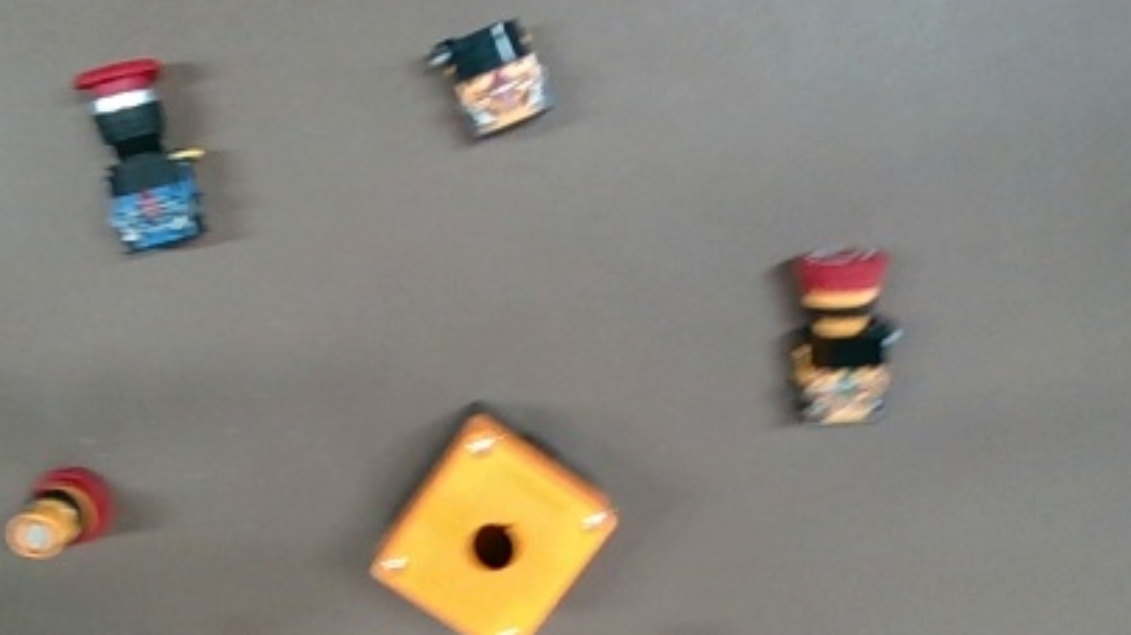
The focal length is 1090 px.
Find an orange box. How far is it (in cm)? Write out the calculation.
Location: (505, 527)
Edge pixels: (440, 619), (551, 458)
Span in pixels = √((551 − 440)² + (619 − 458)²) = 196 px
True span ≈ 8.4 cm
Depth = focal length × true span ÷ span in pixels = 1090 × 8.4 ÷ 196 = 46.7 cm
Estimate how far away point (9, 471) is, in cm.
52.2
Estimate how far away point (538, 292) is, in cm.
49.8
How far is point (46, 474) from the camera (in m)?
0.521
